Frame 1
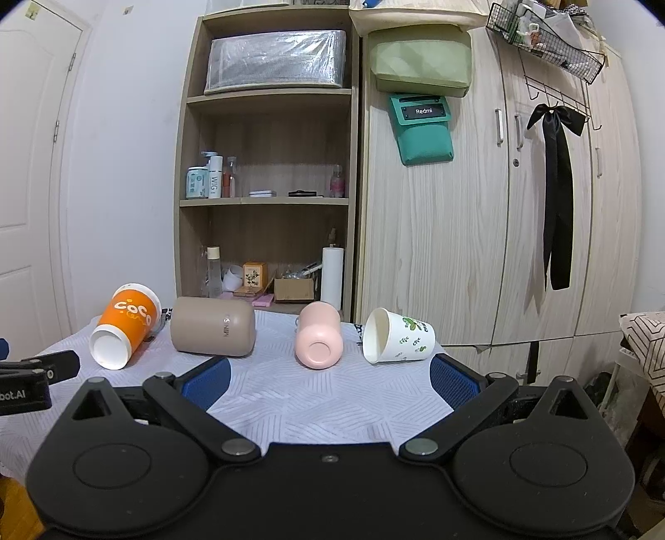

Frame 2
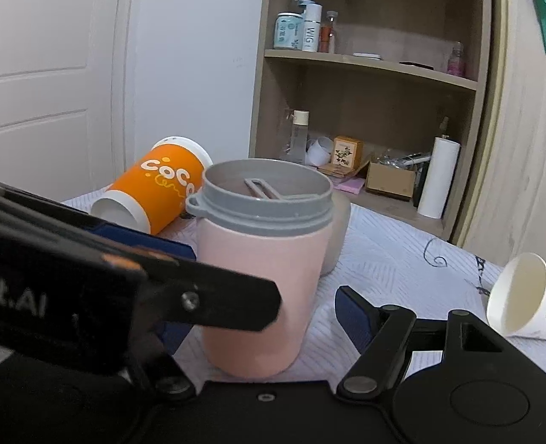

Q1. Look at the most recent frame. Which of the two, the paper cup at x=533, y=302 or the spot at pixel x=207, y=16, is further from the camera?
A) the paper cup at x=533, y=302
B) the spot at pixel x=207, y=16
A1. B

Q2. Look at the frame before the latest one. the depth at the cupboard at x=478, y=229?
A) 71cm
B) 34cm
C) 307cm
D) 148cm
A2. A

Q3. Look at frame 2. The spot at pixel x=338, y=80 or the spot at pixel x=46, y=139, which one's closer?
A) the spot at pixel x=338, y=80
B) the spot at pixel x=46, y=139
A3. A

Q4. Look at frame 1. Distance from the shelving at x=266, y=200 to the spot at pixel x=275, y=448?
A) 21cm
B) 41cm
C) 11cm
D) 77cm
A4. D

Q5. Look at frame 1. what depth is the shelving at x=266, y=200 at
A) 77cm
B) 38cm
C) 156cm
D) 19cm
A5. A

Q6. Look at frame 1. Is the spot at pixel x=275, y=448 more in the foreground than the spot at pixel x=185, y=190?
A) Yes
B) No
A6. A

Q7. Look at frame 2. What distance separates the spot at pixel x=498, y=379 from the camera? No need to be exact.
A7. 5cm.

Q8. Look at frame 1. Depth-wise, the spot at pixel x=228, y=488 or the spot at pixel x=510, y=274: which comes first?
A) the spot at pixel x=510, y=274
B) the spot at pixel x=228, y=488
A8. B

